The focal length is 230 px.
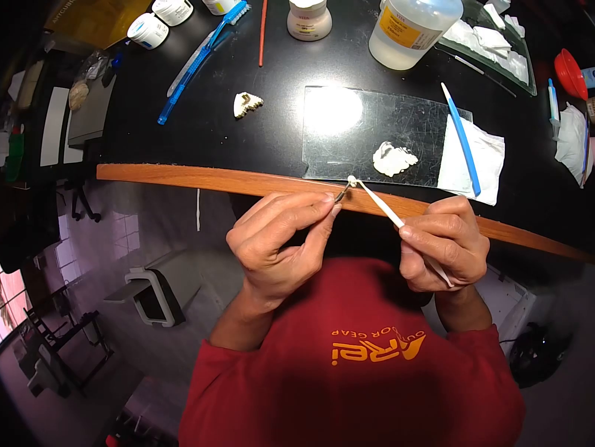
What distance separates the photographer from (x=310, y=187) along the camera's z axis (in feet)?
0.767

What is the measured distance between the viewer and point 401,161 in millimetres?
215

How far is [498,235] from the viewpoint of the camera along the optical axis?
218 millimetres

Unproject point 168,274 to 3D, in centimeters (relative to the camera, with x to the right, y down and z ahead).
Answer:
(-70.9, 26.6, 107.8)

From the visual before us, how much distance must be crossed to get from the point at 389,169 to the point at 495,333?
13.92 inches

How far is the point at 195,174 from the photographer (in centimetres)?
24.0

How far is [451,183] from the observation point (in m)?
0.215

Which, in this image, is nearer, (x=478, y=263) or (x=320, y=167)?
(x=478, y=263)

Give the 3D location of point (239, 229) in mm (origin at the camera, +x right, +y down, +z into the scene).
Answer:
(-51, 5, 196)

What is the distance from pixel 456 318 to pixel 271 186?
0.320m

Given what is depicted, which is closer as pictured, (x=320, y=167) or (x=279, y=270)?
(x=279, y=270)

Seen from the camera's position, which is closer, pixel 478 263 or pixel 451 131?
pixel 478 263

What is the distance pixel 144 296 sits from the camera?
4.779 feet

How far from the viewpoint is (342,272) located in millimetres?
380

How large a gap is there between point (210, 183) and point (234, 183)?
29 mm

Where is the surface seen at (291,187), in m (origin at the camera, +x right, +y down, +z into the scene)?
(-0.007, -0.037, 0.235)

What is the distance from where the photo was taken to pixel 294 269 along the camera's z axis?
0.678 feet

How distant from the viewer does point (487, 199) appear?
20.9 centimetres

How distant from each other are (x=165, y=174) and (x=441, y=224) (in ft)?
0.987

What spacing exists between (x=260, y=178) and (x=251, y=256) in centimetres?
9.3

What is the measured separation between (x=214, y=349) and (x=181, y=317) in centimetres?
75.3
